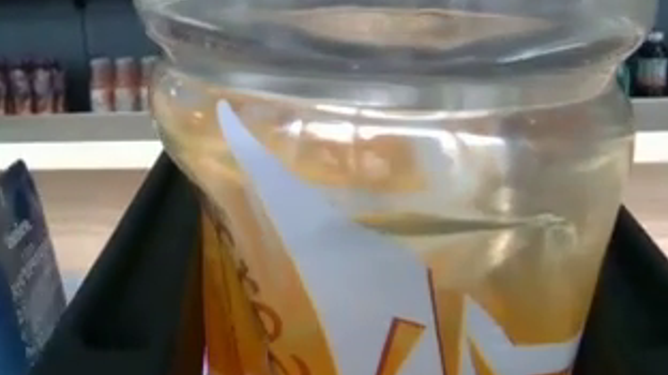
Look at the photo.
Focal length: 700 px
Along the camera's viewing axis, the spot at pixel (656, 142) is 41.6 centimeters out.
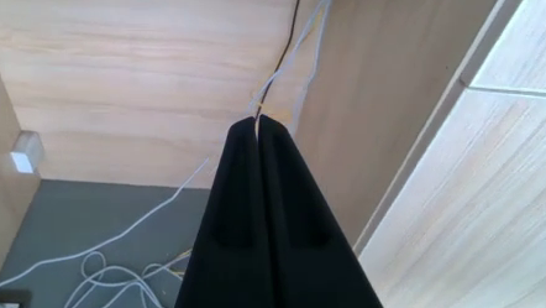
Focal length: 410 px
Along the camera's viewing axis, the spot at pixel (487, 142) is 45.5 centimeters out.
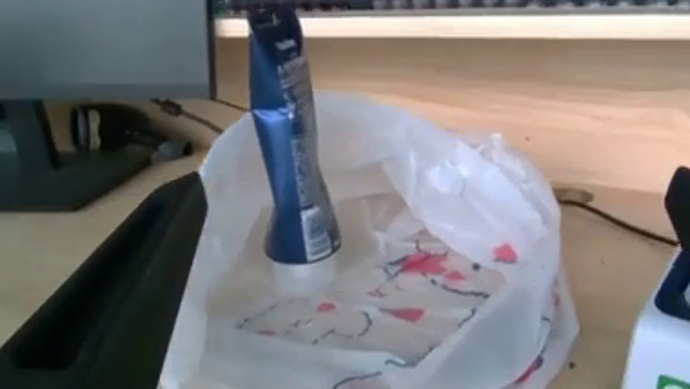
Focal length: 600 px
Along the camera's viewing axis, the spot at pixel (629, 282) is 41.7 centimeters out.
